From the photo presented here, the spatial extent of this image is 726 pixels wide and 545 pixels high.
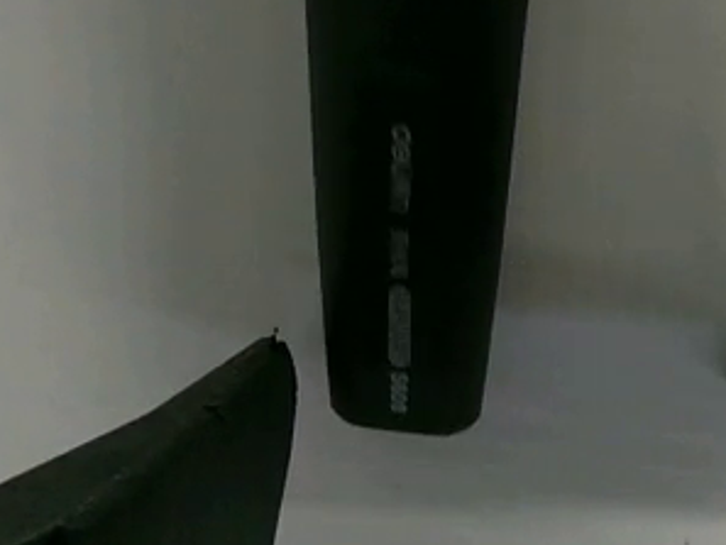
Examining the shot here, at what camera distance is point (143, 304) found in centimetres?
16.1

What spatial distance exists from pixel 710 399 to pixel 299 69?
8.1 centimetres

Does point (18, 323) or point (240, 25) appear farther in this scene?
point (18, 323)

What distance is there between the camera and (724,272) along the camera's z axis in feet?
0.447

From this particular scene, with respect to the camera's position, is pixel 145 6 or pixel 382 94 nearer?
pixel 382 94

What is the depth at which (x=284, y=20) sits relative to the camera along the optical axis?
0.132m

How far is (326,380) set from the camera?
0.163 metres

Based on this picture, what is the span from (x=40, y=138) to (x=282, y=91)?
38mm

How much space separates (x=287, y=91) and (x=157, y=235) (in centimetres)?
3.3

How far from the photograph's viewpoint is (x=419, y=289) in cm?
13.1

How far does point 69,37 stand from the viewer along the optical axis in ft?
0.460

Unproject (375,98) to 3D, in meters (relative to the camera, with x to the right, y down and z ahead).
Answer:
(0.002, -0.021, 0.115)

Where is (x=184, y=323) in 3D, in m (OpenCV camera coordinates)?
(-0.028, 0.008, 0.162)

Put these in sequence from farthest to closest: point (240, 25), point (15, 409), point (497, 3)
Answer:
point (15, 409), point (240, 25), point (497, 3)

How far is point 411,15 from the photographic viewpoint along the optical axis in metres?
0.108

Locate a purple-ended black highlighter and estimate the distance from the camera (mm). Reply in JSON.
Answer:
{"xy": [416, 113], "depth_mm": 115}

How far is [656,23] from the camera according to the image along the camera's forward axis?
120mm

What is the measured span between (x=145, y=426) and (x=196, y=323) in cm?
4.9
